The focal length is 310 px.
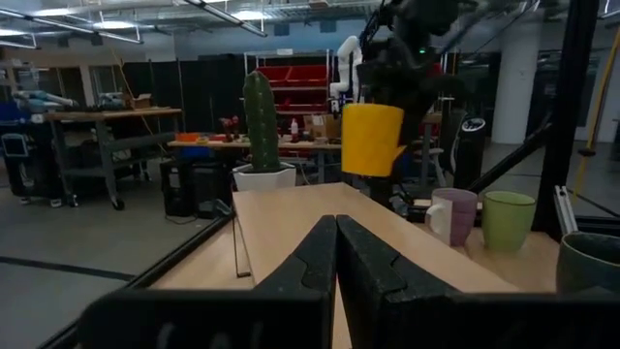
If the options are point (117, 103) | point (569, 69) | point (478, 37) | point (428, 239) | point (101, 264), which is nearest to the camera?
point (428, 239)

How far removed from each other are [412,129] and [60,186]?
408.9cm

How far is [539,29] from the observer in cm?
410.5

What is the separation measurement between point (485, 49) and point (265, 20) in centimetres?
314.7

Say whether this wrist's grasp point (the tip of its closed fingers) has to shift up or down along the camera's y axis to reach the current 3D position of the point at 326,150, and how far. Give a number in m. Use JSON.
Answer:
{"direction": "up", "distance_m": 0.264}

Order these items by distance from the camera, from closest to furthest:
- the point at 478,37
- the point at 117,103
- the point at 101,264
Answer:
the point at 101,264, the point at 117,103, the point at 478,37

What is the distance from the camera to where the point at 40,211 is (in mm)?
3159

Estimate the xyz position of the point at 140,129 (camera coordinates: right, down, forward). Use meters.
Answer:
(-2.109, -0.591, 3.841)

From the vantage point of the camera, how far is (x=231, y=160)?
117.87 inches

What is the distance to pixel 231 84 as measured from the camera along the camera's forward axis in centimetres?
408.6

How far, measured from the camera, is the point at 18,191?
11.197ft

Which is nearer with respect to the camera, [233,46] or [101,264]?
[101,264]

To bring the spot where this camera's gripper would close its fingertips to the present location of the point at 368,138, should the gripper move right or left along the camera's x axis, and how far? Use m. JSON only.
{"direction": "right", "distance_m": 0.070}

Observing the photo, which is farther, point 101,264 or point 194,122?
point 194,122

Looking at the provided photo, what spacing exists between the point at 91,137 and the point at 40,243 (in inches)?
55.96

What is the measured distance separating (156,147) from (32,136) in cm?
117.6

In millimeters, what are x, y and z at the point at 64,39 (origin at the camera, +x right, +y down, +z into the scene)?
(-3537, -1971, 4429)

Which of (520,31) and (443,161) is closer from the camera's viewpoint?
(443,161)

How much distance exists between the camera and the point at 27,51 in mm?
4385

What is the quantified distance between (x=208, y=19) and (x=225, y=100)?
1501 millimetres

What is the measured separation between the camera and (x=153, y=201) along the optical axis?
342.9 cm

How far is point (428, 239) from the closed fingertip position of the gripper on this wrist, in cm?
24.4

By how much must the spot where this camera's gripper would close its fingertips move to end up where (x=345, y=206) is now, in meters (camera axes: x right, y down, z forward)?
(0.033, 0.020, 0.301)

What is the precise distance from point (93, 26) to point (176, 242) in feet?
12.836

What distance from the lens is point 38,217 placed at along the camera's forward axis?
2993mm

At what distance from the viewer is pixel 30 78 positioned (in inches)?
151.17

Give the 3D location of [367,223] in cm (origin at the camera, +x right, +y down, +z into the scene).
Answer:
(6.3, 5.2, 35.6)
